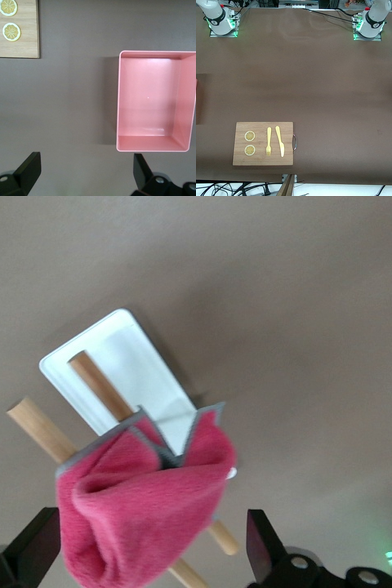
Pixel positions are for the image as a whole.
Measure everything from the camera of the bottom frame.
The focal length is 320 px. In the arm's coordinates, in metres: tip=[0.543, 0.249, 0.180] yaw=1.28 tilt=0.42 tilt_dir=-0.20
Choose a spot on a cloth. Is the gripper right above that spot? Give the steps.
Cloth: pixel (143, 511)
Where the gripper would land: (155, 441)
Offset right in the image ≈ -0.009 m
Offset up in the image ≈ -0.023 m
Image right, in the arm's axes = (cos(yaw), sin(yaw)) = (cos(1.28), sin(1.28)) = (0.287, 0.958)
Image up, in the arm's axes = (-sin(yaw), cos(yaw)) = (-0.958, 0.287)
Move = offset right × image right + offset up × image up = -0.009 × (0.287, 0.958) + (-0.023) × (-0.958, 0.287) = (0.019, -0.015) m
Target = tip + move = (0.543, 0.249) + (0.019, -0.015) = (0.562, 0.234) m
Length of the move = √(0.019² + (-0.015)²) = 0.024 m
Lined up (within 0.02 m)? 0.024 ≥ 0.02, so no
